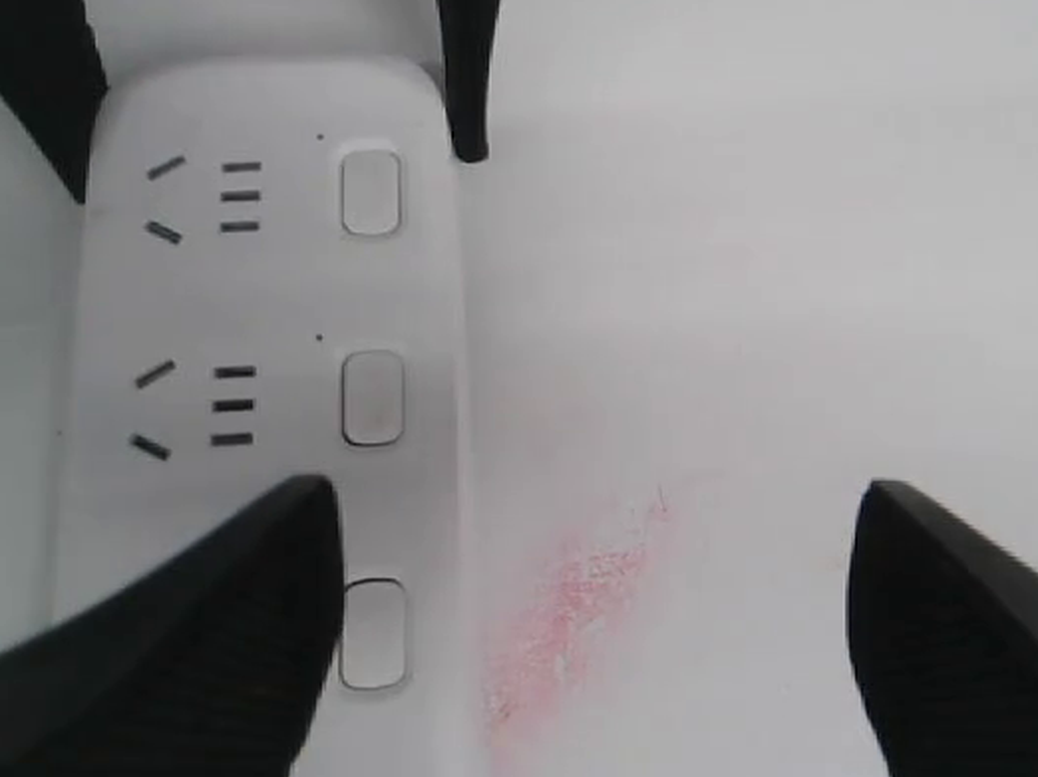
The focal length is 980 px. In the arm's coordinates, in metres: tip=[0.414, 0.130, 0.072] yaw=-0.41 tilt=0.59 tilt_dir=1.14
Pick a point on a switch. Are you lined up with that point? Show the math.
Switch: pixel (370, 630)
Where the gripper would land: (574, 578)
Gap right in the picture ≈ -0.037 m
Gap up in the picture ≈ -0.008 m
Picture right, in the arm's axes = (cos(yaw), sin(yaw)) = (cos(-0.41), sin(-0.41)) = (0.917, -0.399)
Picture up, in the arm's axes = (-sin(yaw), cos(yaw)) = (0.399, 0.917)
Move = gap right × picture right + gap up × picture up = -0.037 × (0.917, -0.399) + (-0.008) × (0.399, 0.917) = (-0.037, 0.007) m
Target = tip + move = (0.414, 0.130) + (-0.037, 0.007) = (0.377, 0.137) m
Length of the move = √((-0.037)² + 0.007²) = 0.038 m
Lined up (within 0.02 m)? 0.038 ≥ 0.02, so no
